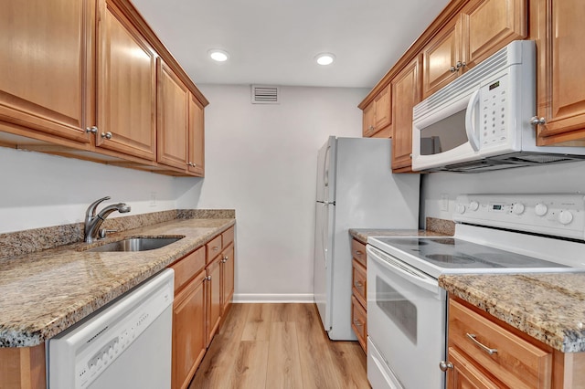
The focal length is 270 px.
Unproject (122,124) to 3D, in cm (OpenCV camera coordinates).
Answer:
(-88, -36, 143)

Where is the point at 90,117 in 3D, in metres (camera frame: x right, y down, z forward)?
(-0.87, -0.33, 1.19)

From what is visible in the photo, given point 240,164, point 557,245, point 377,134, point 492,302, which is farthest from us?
point 240,164

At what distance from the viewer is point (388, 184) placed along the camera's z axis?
87.3 inches

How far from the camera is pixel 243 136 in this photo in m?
3.02

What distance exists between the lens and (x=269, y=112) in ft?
9.91

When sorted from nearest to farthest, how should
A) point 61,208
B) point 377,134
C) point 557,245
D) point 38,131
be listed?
1. point 38,131
2. point 557,245
3. point 61,208
4. point 377,134

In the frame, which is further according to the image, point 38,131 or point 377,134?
point 377,134

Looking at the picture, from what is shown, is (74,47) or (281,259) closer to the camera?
(74,47)

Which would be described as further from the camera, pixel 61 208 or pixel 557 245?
pixel 61 208

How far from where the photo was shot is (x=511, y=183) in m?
1.47

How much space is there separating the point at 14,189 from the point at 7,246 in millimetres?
242

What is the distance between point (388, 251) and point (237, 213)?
191 cm

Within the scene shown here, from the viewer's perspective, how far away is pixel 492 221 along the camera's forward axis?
1500 mm

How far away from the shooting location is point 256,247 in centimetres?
303

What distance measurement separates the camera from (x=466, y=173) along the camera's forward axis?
71.1 inches

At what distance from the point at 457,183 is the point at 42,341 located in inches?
84.9

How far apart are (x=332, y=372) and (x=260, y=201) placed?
1.74 meters

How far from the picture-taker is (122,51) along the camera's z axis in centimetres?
142

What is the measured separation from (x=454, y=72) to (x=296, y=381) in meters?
2.06

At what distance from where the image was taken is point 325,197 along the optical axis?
91.7 inches

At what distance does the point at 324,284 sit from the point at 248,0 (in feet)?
7.04

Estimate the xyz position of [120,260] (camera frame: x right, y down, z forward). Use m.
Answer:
(-0.69, 0.27, 1.11)
